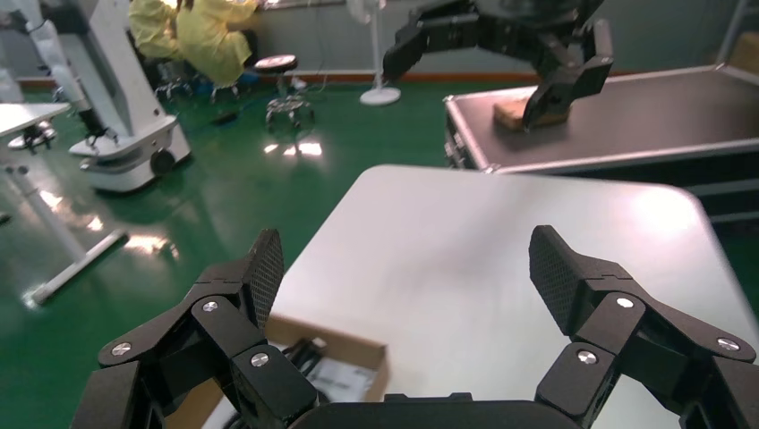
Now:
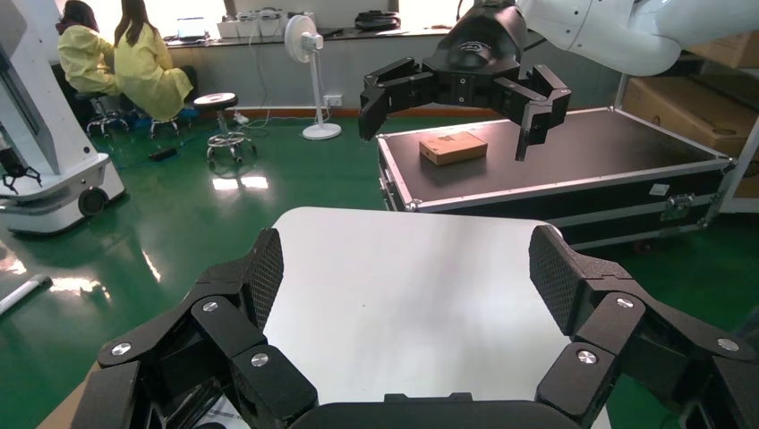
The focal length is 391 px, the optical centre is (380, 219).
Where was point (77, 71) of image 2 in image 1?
[146, 37]
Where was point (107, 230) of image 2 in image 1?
[175, 190]
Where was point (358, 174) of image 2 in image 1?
[417, 141]
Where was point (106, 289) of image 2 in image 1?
[174, 247]
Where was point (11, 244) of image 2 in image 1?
[92, 201]
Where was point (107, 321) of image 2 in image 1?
[176, 277]
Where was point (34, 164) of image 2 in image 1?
[112, 125]
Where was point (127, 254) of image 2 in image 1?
[193, 214]
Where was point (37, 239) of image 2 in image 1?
[114, 197]
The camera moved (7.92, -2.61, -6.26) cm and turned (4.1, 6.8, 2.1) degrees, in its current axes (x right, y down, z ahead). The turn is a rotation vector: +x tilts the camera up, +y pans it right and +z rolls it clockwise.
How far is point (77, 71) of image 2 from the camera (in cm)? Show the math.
Match in image 1: (146, 37)
Lens distortion: small
Corrected for the turn = (146, 37) rotated by (-4.1, -6.8, -2.1) degrees = (80, 66)
Parallax in y = 66 - 71 = -5 px, too small to triangulate
Estimated depth ≈ 348.3 cm
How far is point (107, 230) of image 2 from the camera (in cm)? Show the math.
Match in image 1: (175, 190)
Lens distortion: small
Corrected for the turn = (175, 190) rotated by (-4.1, -6.8, -2.1) degrees = (112, 226)
Parallax in x = 112 - 107 = 5 px, too small to triangulate
Estimated depth ≈ 229.6 cm
